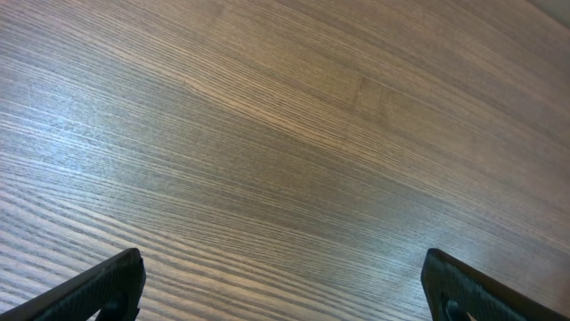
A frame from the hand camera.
- depth reading for the spot at pixel (145, 308): 21.0 cm.
- greater camera distance (the spot at pixel (173, 303), the spot at pixel (285, 53)): The spot at pixel (285, 53).
- the spot at pixel (131, 190) depth: 22.4 cm.
